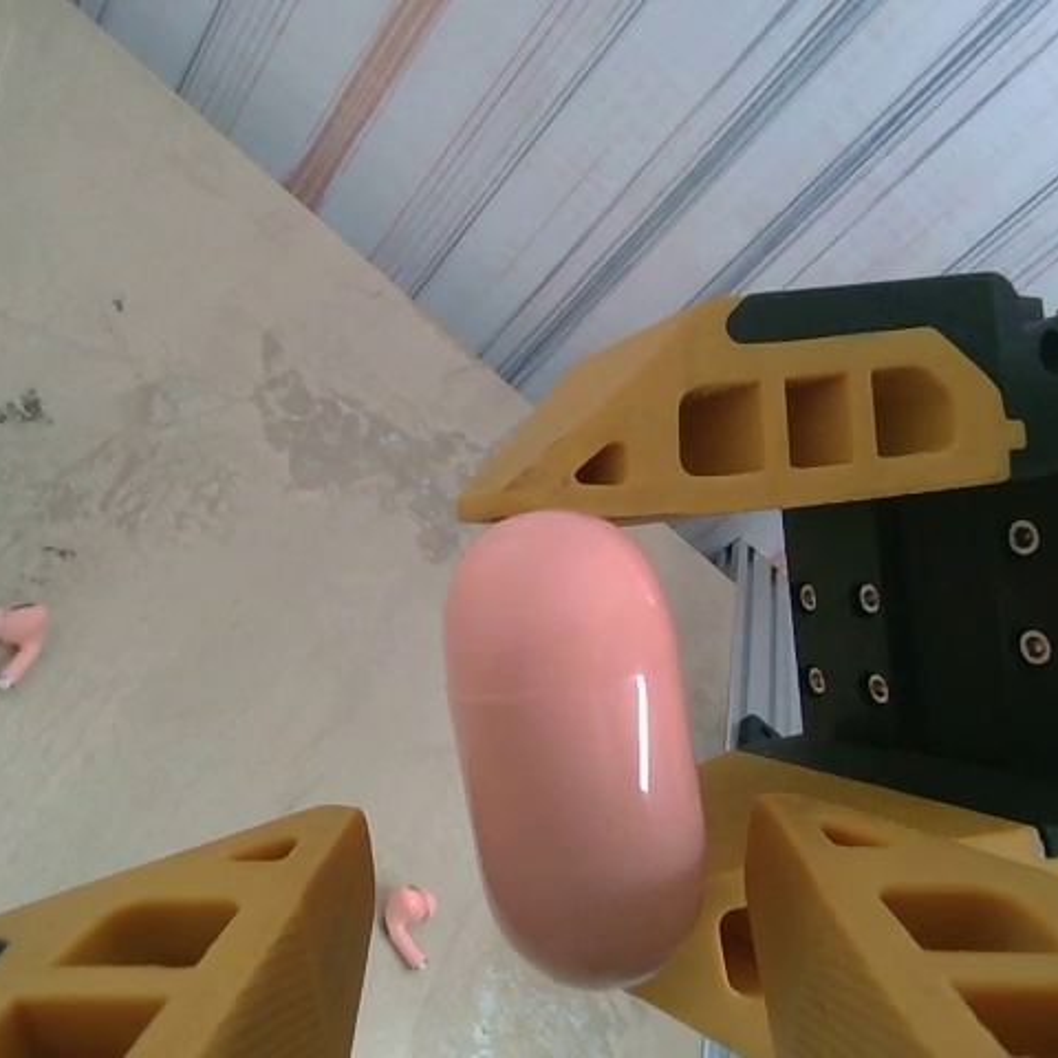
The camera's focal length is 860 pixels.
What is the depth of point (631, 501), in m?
0.100
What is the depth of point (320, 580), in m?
0.431
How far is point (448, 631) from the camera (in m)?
0.077
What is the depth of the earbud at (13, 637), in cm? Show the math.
Real span ≈ 2.6 cm
Endpoints: (10, 608), (19, 679)
Span in pixels = √((19 − 10)² + (679 − 608)²) = 72 px
Depth = focal length × real span / span in pixels = 860 × 2.6 / 72 = 31.1 cm
